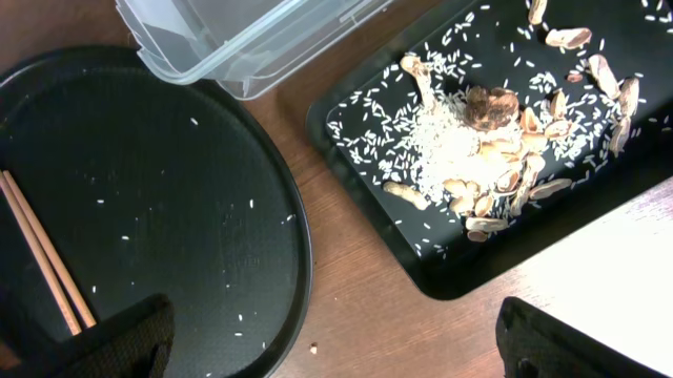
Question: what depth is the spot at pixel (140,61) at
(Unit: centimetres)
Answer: Roughly 28.6 cm.

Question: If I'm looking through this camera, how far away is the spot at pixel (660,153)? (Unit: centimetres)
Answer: It's roughly 25.1 cm from the lens.

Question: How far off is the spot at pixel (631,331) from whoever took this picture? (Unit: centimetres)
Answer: Looks like 28.9 cm.

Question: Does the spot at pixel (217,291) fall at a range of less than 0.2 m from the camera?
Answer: nope

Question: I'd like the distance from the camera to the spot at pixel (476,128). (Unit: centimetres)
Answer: Its depth is about 26.0 cm.

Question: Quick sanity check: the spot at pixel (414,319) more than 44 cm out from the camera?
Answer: nope

